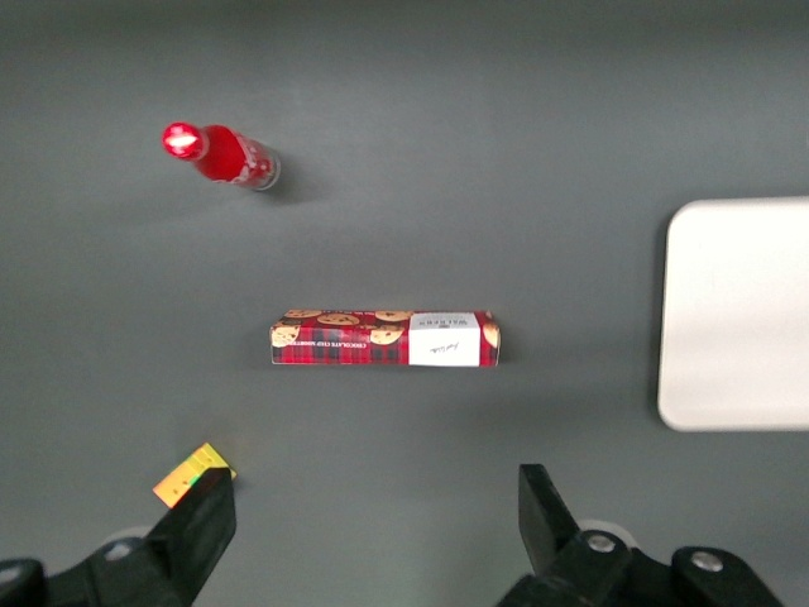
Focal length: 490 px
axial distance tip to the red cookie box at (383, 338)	12.9 inches
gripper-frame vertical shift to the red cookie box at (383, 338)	down: 1.2 inches
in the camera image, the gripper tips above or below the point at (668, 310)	below
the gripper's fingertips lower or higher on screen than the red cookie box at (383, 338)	lower
